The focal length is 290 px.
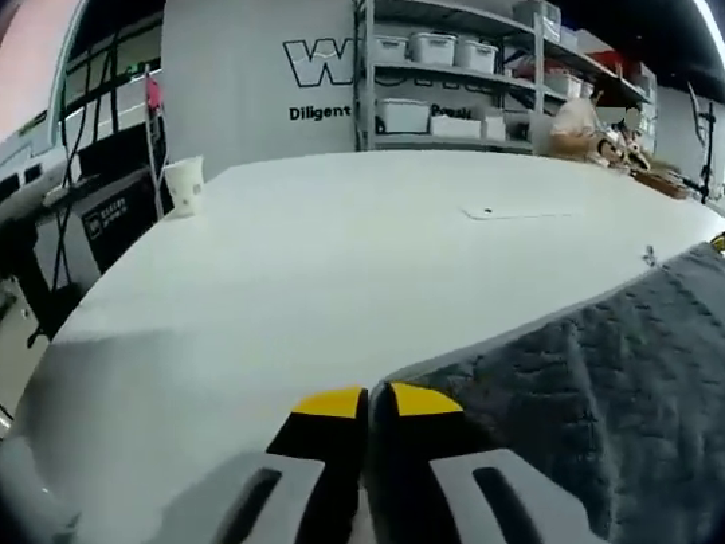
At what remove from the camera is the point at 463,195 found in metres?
0.395

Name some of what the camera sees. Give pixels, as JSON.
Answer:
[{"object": "grey towel", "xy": [637, 395]}]

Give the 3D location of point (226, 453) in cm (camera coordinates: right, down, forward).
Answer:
(-6.0, 7.9, 9.5)

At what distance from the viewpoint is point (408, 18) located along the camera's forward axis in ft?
5.480

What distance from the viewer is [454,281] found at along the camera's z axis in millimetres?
202

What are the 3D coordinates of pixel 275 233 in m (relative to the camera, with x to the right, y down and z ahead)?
(-0.094, -0.042, 0.296)

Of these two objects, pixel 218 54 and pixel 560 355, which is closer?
pixel 560 355

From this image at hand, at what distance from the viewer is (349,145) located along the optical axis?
2330 millimetres

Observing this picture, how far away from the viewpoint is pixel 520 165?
0.657 metres

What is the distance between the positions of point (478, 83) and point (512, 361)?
9.868ft

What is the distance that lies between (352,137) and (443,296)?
242.9 cm

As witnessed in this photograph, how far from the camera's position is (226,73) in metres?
1.738

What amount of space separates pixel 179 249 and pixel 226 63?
94.85 inches

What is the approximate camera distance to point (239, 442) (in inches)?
3.95

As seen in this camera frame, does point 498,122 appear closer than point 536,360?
No

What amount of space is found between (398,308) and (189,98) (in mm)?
2586

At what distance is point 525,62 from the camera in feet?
6.388

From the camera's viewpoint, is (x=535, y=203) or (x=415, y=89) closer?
(x=535, y=203)
